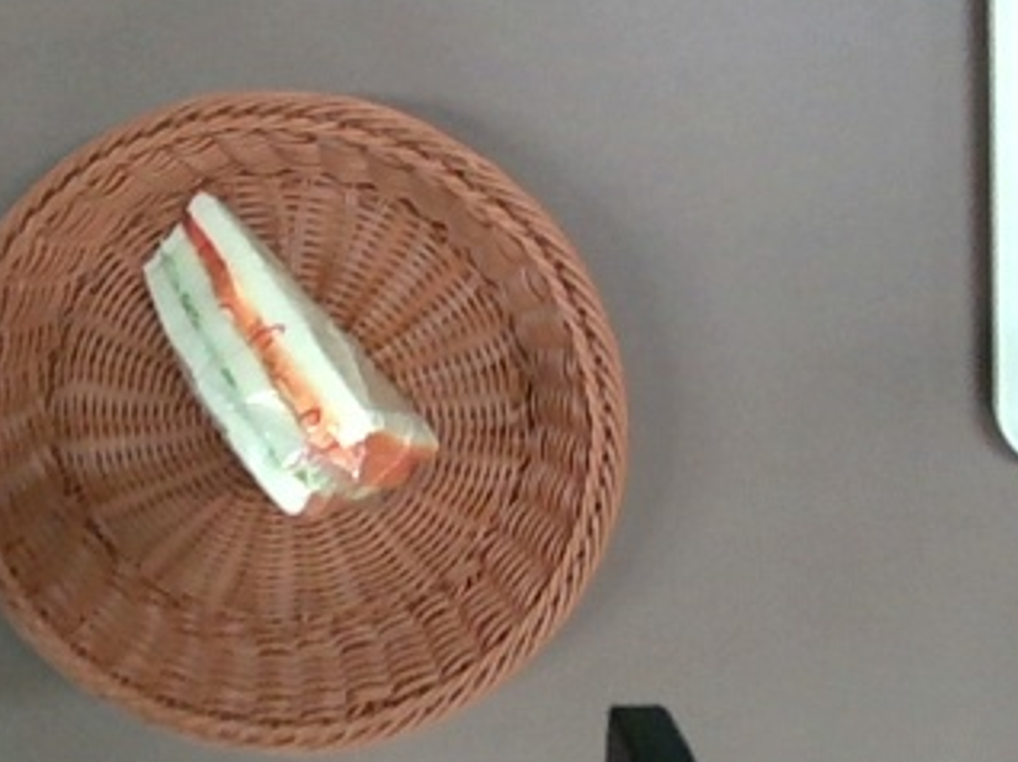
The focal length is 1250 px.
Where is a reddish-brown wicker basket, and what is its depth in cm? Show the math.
Position in the image: (49, 555)
Edge pixels: (281, 94), (281, 750)
Apparent size = 750 - 94 = 656 px
Physical size ≈ 28.8 cm
Depth = focal length × physical size / apparent size = 1250 × 28.8 / 656 = 54.9 cm
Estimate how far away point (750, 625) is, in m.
0.602
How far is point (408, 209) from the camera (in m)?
0.541
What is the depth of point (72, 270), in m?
0.540
